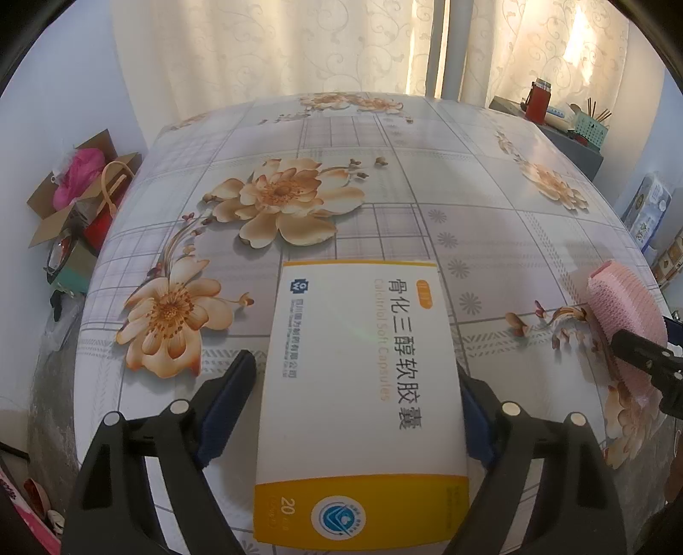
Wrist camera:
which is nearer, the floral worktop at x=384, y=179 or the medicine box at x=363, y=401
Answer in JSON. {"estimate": "medicine box"}
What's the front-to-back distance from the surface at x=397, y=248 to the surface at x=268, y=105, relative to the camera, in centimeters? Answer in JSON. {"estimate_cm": 18.1}
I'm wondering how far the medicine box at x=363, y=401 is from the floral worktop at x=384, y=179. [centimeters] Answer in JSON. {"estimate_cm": 18.1}
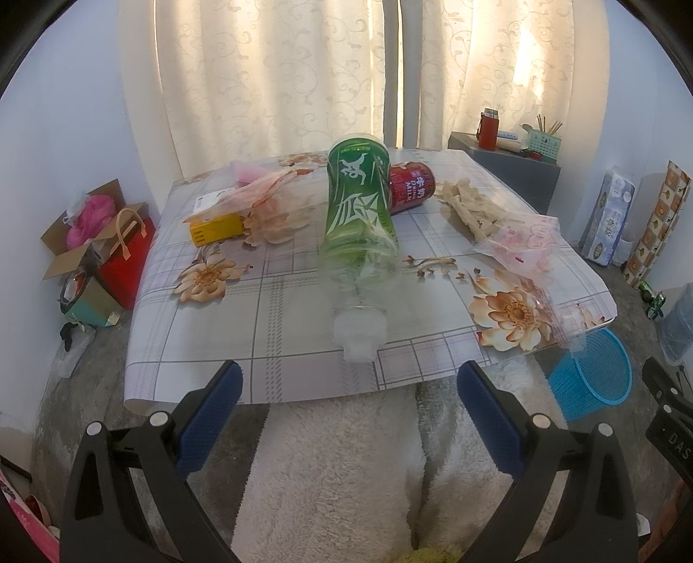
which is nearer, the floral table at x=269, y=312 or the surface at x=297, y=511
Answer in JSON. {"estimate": "surface at x=297, y=511"}
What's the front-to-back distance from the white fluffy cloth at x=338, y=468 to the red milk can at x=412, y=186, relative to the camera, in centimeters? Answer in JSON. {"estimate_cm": 15.8}
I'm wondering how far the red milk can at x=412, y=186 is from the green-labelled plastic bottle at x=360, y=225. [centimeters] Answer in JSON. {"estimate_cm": 16.5}
